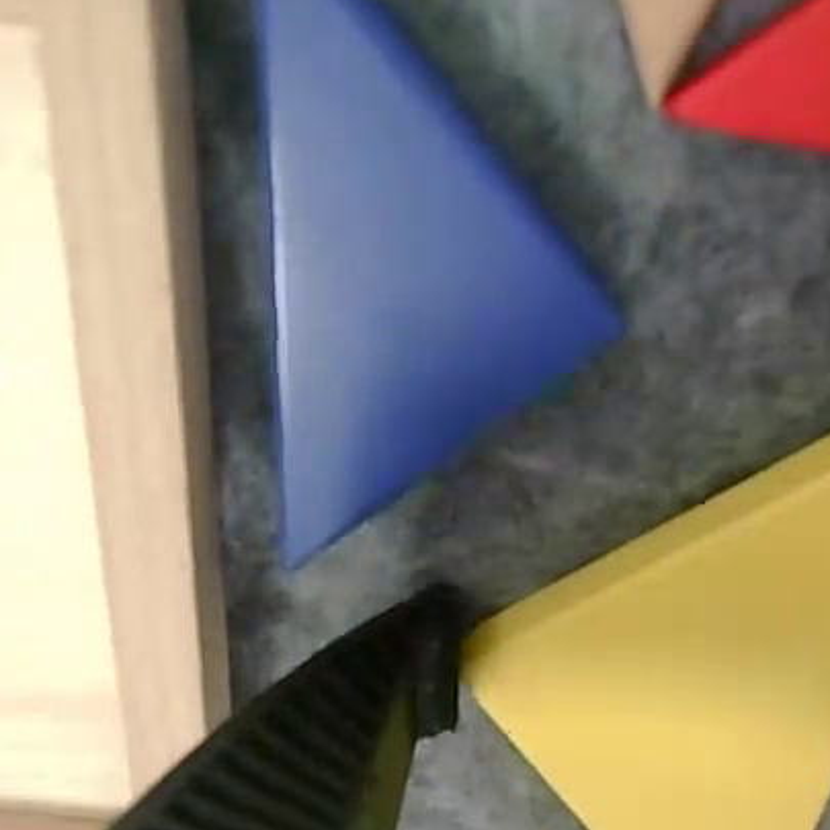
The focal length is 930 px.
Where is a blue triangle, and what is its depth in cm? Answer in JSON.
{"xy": [433, 298], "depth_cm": 9.1}
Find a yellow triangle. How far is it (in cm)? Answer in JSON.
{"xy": [687, 685], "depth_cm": 11.1}
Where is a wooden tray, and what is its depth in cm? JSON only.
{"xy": [42, 644], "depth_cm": 11.9}
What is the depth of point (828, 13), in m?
0.075
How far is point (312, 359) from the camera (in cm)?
9.4
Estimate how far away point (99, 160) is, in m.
0.085
